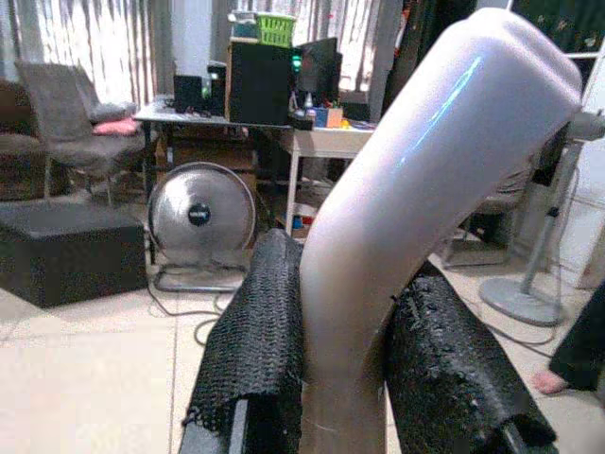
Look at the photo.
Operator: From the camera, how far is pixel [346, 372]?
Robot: approx. 7.5 cm
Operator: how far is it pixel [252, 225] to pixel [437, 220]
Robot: approx. 147.3 cm
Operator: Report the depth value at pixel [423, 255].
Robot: approx. 6.8 cm
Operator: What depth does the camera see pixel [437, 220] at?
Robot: approx. 6.5 cm
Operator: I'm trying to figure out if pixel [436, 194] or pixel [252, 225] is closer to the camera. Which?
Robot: pixel [436, 194]
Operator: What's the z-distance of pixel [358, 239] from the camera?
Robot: approx. 6.6 cm
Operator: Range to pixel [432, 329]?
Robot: approx. 6.1 cm
